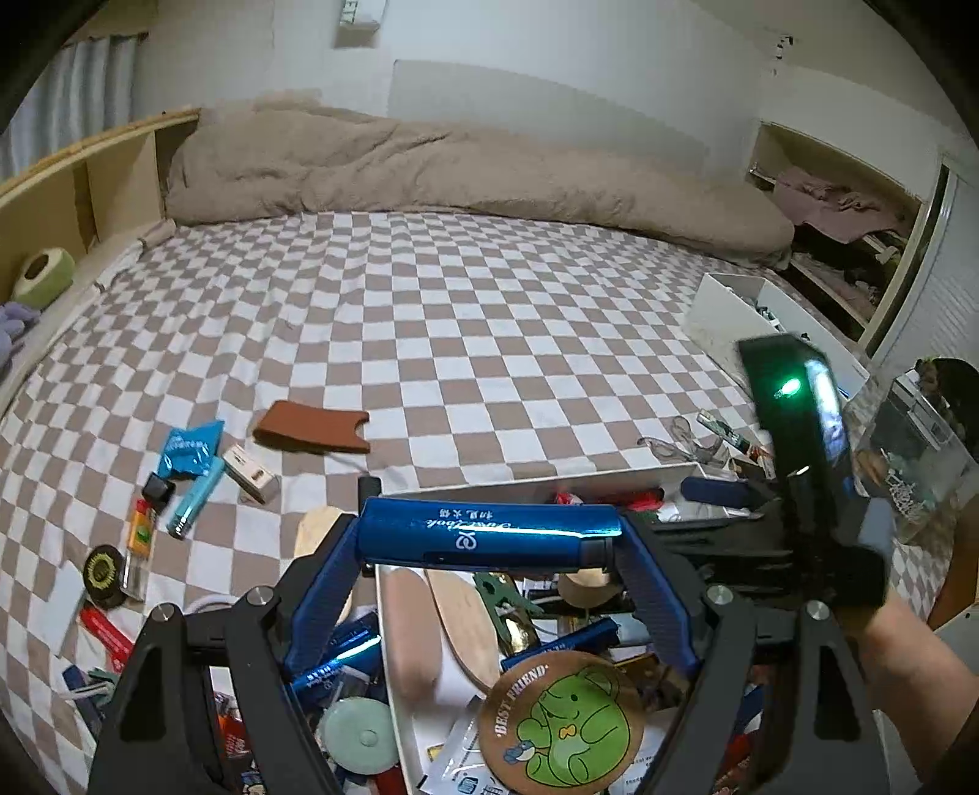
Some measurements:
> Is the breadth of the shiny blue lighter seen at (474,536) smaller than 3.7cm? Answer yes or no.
Yes
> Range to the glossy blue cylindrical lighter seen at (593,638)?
Roughly 20.6cm
